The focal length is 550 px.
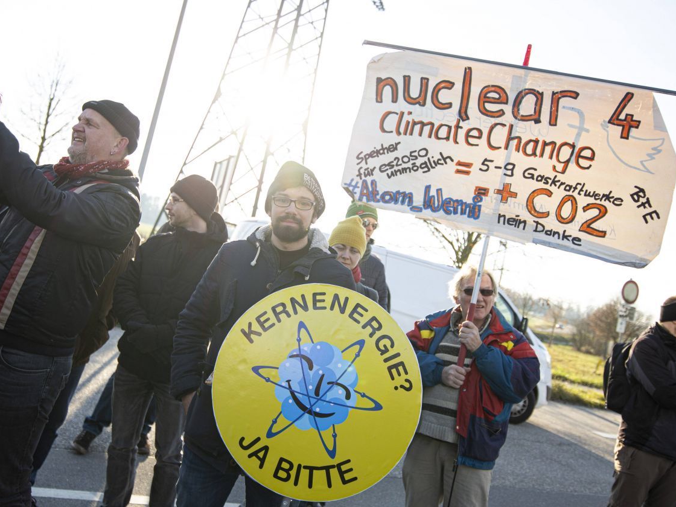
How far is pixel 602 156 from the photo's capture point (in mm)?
2866

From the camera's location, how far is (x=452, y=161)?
9.67 feet

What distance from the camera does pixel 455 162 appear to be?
2946mm

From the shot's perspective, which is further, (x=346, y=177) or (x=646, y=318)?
(x=646, y=318)

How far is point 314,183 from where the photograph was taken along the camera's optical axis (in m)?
2.49

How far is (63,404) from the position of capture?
137 inches

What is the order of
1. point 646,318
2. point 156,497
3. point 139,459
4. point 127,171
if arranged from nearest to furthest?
point 127,171, point 156,497, point 139,459, point 646,318

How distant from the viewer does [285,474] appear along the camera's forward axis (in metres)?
2.02

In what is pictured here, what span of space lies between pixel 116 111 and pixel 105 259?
720mm

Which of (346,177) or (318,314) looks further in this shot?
(346,177)

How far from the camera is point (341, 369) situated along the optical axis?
2061 millimetres

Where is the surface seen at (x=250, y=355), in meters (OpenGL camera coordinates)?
(-0.33, -0.38, -2.09)

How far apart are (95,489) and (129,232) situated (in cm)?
234

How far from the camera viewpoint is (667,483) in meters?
3.59

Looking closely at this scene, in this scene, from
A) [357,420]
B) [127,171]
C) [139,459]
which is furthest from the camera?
[139,459]

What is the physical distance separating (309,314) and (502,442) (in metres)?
1.41

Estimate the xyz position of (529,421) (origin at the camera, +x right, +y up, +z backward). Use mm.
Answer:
(3275, -2881, -9435)

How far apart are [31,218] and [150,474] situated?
3.00 metres

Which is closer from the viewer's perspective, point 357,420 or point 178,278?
point 357,420

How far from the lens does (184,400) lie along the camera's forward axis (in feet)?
7.78

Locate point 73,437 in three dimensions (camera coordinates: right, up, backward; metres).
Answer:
(-2.30, -1.60, -4.84)

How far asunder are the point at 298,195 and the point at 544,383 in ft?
25.6

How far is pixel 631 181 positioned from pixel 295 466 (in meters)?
2.19
